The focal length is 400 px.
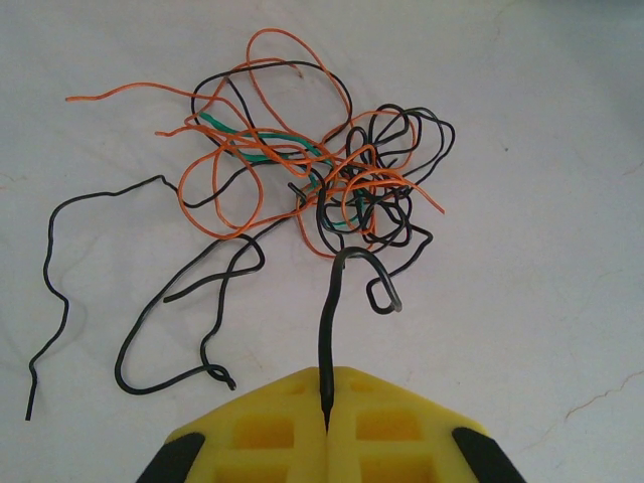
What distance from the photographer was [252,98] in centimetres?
24.8

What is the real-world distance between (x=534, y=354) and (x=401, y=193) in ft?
0.431

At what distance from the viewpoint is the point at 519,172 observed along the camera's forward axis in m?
0.280

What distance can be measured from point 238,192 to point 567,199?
0.760 feet

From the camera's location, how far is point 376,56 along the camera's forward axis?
0.277 meters

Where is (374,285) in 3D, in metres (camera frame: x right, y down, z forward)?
(0.031, 0.026, 0.234)

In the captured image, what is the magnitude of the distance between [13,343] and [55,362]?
0.021 m

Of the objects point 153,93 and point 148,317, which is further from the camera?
point 153,93

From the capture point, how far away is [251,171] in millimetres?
232

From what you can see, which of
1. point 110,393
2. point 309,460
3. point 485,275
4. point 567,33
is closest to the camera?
point 309,460

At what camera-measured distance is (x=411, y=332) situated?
9.14 inches

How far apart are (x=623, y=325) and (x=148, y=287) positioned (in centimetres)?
30.5

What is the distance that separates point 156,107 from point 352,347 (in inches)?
7.10

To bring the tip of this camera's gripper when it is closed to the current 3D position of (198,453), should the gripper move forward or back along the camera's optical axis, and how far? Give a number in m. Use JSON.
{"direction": "back", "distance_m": 0.033}

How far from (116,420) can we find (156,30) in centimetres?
22.4

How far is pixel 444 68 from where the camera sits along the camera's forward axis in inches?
11.36

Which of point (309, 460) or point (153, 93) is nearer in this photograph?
point (309, 460)

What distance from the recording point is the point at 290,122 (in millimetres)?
249

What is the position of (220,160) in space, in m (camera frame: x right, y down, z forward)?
(-0.060, -0.047, 0.233)

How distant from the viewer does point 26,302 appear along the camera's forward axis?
7.54 inches

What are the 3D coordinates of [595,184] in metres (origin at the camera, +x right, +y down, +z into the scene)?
(0.204, -0.042, 0.293)

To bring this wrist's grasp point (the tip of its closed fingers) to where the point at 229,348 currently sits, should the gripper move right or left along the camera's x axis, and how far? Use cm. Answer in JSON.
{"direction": "left", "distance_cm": 5.0}

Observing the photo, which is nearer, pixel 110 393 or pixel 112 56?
pixel 110 393

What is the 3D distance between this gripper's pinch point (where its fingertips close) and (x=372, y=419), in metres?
0.023

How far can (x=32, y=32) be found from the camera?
22.6 centimetres

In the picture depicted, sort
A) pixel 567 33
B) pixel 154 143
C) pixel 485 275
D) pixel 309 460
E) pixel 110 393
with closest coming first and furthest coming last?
pixel 309 460
pixel 110 393
pixel 154 143
pixel 485 275
pixel 567 33

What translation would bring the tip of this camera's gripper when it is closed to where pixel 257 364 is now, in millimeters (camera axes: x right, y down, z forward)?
(-36, 30, 115)
